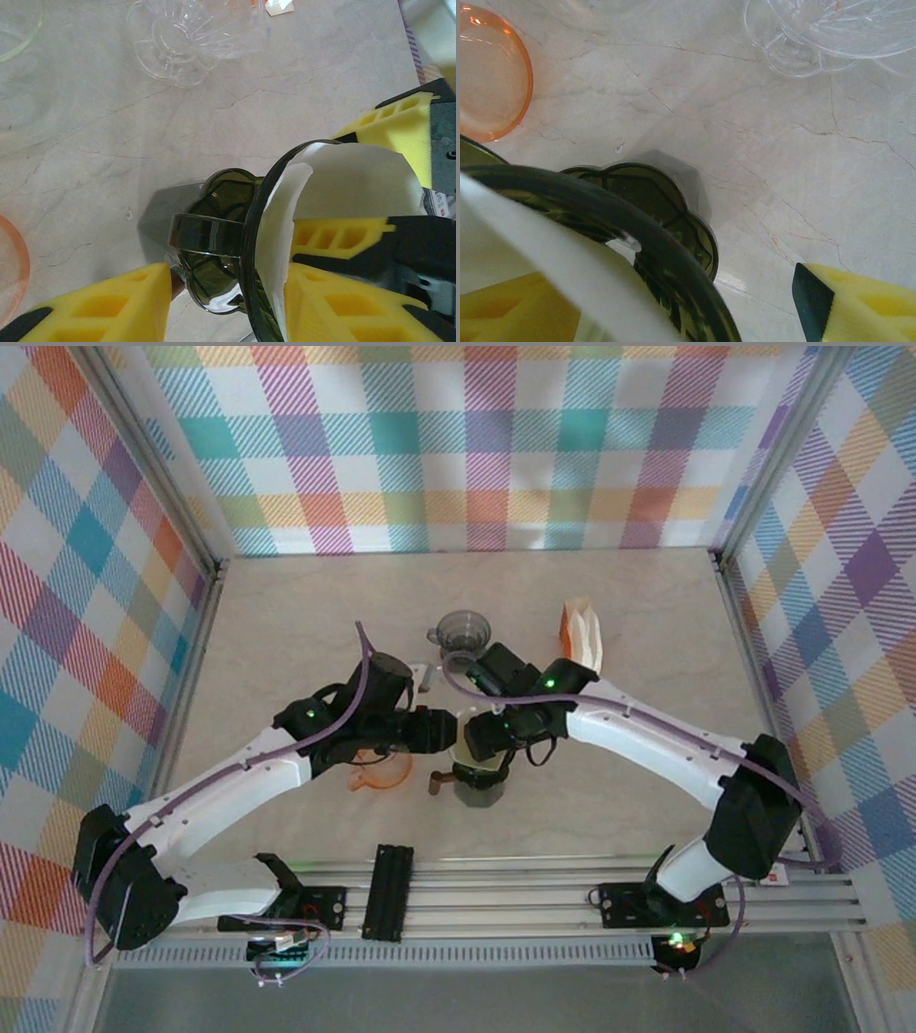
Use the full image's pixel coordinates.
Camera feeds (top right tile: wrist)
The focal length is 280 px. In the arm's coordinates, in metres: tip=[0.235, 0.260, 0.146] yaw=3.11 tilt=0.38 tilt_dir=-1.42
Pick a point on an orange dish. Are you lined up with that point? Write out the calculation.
Orange dish: at (488, 78)
Going straight down, the gripper lands at: (700, 202)
Gap right in the image ≈ -0.174 m
Gap up in the image ≈ 0.104 m
Image right, in the arm's axes = (cos(yaw), sin(yaw)) = (cos(3.11), sin(3.11)) = (-1.000, 0.032)
Image up, in the arm's axes = (-sin(yaw), cos(yaw)) = (-0.032, -1.000)
Move = gap right * image right + gap up * image up = -0.174 * (-1.000, 0.032) + 0.104 * (-0.032, -1.000) = (0.171, -0.110) m
Goal = tip + move = (0.235, 0.260) + (0.171, -0.110) = (0.406, 0.150) m
Distance to move = sqrt(0.171^2 + (-0.110)^2) = 0.203 m
Lined up (within 0.02 m)? 0.203 >= 0.02, so no
